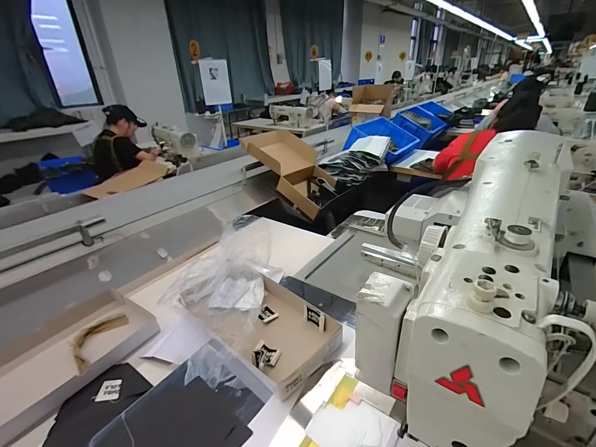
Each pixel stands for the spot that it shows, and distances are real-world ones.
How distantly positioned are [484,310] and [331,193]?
139.3 centimetres

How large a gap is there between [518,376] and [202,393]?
1.407 feet

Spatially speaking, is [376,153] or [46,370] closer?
[46,370]

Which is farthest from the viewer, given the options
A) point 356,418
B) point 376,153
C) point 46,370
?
point 376,153

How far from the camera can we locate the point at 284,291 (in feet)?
2.138

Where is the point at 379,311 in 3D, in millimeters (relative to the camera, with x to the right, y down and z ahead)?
(78, 84, 285)

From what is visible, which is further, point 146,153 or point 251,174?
point 146,153

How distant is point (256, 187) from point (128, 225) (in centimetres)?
68.6

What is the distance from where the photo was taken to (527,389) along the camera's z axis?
0.736 feet

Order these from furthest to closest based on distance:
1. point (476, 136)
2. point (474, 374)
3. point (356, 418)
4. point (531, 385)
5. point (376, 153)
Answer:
point (376, 153) > point (476, 136) > point (356, 418) > point (474, 374) > point (531, 385)

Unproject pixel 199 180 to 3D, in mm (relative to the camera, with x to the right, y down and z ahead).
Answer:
(-565, -249, 1708)

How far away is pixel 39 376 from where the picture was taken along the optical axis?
52.6 cm

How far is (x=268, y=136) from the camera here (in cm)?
165.3

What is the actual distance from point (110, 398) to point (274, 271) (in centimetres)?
39.8

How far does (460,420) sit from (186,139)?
2.429 meters

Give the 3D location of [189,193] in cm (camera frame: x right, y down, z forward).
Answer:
(-60.8, -17.1, 167.0)

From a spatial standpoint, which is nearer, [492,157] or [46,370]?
[46,370]

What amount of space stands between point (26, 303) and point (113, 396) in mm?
591

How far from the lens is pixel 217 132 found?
258.0 cm

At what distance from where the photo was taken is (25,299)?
844 mm

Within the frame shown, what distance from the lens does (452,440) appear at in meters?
0.297

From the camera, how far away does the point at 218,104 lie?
240.4 cm

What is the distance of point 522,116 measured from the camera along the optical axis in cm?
135.2
